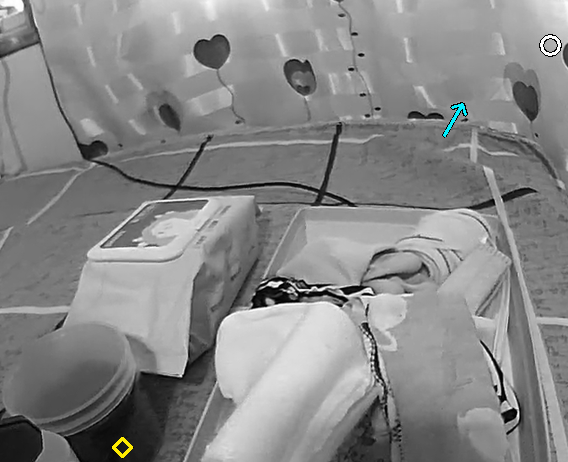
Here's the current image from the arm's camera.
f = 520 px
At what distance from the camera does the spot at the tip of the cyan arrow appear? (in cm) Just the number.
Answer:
62.2
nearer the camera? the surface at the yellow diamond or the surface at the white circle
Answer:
surface at the yellow diamond
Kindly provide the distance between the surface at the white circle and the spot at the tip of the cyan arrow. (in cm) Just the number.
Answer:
14.0
